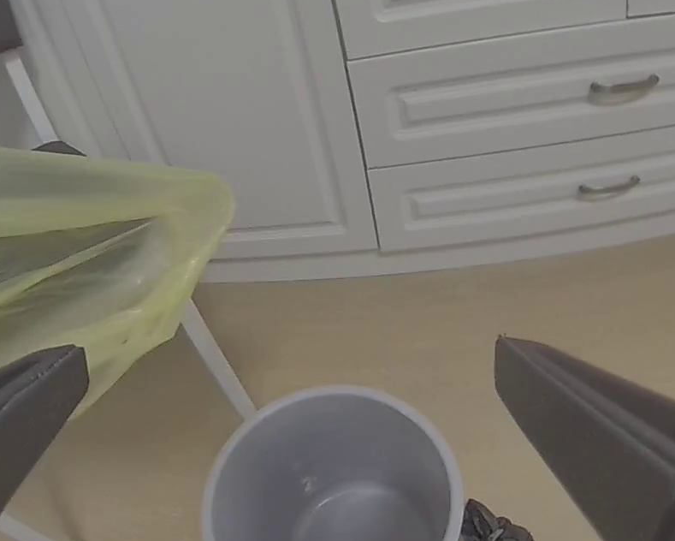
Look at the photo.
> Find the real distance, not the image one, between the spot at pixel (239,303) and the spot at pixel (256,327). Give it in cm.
The distance is about 7.4 cm.
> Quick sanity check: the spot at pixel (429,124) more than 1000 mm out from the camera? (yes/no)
No.
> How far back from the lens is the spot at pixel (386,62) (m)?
It's 0.549 m away.
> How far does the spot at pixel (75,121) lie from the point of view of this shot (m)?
Close to 0.647 m.
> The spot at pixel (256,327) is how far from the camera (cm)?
Its depth is about 84.7 cm.
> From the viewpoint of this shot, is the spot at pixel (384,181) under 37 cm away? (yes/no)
No.
